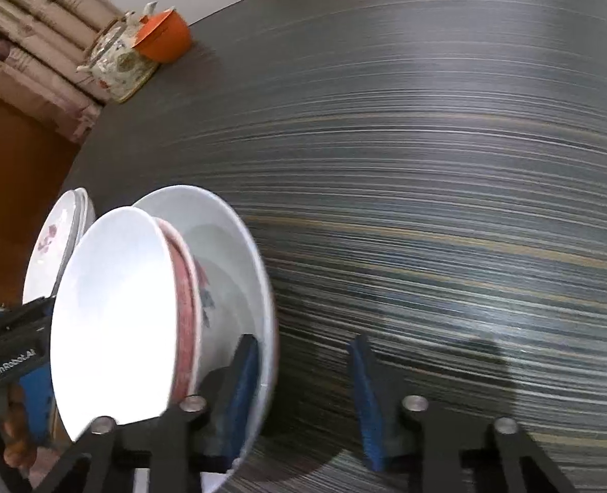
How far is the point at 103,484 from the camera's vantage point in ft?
0.140

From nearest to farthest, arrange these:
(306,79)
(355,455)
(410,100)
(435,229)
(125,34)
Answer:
(355,455) < (435,229) < (410,100) < (306,79) < (125,34)

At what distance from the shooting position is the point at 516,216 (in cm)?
11.9

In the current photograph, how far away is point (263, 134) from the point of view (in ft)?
0.703

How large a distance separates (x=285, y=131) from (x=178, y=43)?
31.2 cm

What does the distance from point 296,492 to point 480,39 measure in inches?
11.78

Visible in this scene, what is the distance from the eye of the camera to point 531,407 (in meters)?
0.089

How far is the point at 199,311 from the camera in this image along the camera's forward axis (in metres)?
0.096

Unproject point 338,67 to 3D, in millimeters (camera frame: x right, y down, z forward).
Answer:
(26, -134, 207)

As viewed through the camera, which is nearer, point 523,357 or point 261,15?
point 523,357

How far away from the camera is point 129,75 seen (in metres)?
0.386

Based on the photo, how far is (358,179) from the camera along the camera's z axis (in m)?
0.164

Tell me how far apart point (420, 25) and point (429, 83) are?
0.253 feet

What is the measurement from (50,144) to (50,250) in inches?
29.78

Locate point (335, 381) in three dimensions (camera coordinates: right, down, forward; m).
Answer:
(0.015, 0.061, 0.132)

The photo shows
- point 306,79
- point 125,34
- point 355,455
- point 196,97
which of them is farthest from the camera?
point 125,34

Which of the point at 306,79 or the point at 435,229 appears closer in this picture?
the point at 435,229

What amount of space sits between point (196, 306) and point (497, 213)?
131 mm

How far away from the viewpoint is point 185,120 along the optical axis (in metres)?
0.282

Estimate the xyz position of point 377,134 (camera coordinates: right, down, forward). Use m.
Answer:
(0.042, -0.065, 0.170)

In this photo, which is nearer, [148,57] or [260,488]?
[260,488]

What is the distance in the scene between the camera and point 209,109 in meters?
0.267

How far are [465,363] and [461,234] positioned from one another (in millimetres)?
57
